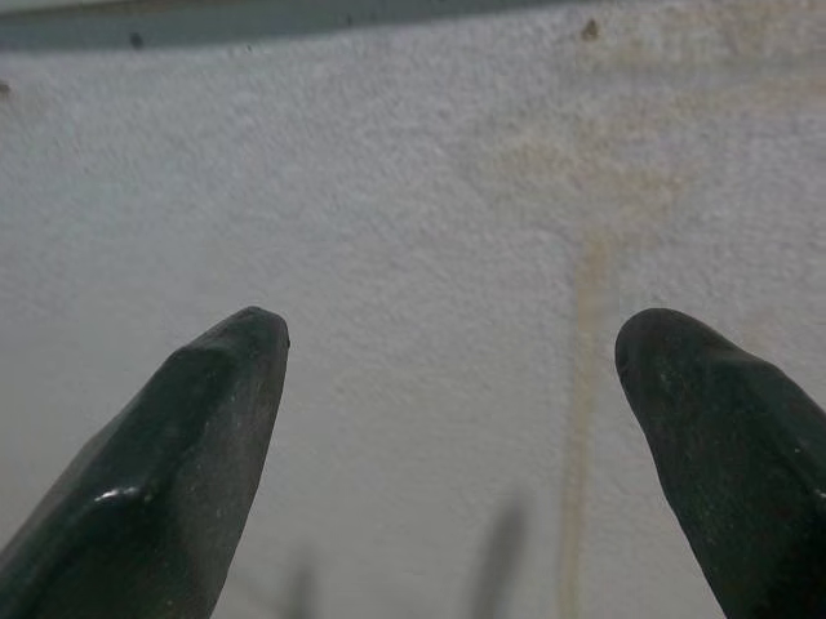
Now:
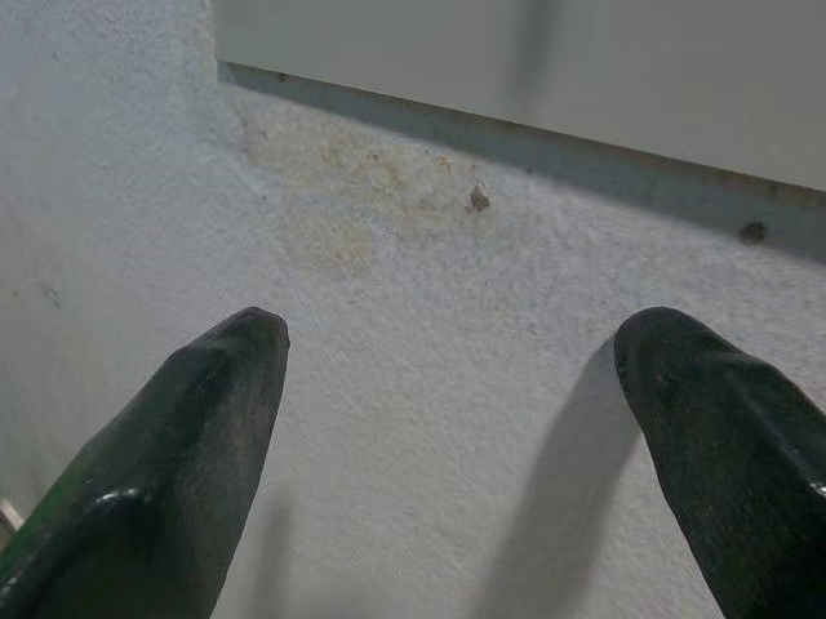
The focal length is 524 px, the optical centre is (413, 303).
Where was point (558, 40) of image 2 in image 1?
out of view
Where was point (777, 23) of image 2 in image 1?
out of view
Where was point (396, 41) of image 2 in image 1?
out of view
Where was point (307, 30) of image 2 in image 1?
out of view
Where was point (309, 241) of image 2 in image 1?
out of view
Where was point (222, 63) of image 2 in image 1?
out of view
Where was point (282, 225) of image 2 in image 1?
out of view
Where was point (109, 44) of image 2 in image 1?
out of view
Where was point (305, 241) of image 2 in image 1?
out of view
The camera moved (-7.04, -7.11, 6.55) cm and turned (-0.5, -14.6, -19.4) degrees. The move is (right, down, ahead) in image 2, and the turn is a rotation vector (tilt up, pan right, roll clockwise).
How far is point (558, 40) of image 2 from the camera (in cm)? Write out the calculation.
Match in image 1: out of view, so can't triangulate
Estimated depth ≈ 8.9 cm
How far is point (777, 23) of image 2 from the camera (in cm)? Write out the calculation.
Match in image 1: out of view, so can't triangulate
Estimated depth ≈ 7.0 cm
